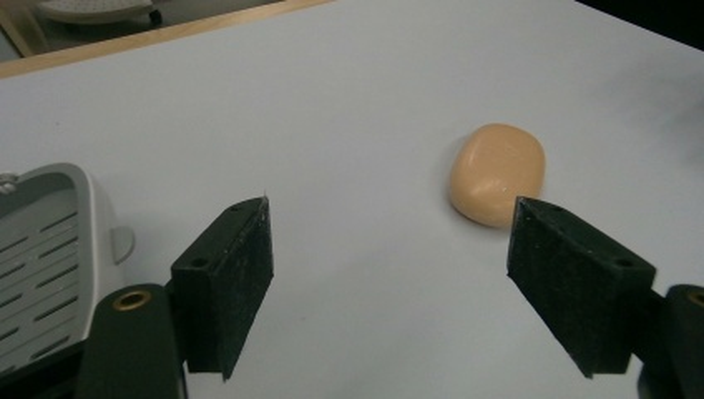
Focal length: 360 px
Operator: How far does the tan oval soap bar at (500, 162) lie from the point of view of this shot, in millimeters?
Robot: It's roughly 239 millimeters from the lens.
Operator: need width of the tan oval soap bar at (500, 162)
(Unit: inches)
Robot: Something like 2 inches.
